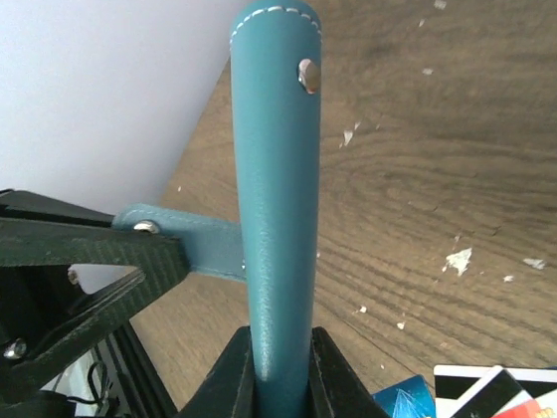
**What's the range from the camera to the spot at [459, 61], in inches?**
Around 12.1 inches.

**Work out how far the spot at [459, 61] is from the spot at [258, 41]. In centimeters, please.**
Somewhere around 28.8 centimeters.

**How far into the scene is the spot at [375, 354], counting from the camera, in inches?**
10.6 inches or so.

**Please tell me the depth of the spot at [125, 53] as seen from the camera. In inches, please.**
Approximately 24.1 inches.

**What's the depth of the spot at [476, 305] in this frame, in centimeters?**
23.4 centimeters from the camera.

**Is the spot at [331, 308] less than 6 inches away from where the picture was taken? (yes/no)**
no

